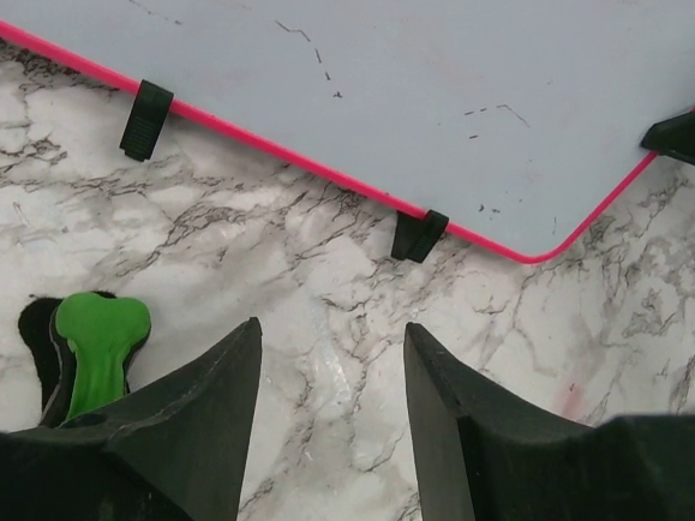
deeper object, pixel column 487, row 205 vs pixel column 136, row 424 = pixel column 487, row 205
pixel column 57, row 258 depth (mm) = 199
pixel column 348, row 137 range from camera (mm) = 230
range pixel column 57, row 258 to pixel column 487, row 205 (mm) = 217
distance camera to pixel column 144, row 113 (mm) = 196
pixel column 679, row 89 distance from lens (mm) = 243
depth at pixel column 204, row 95 (mm) = 210
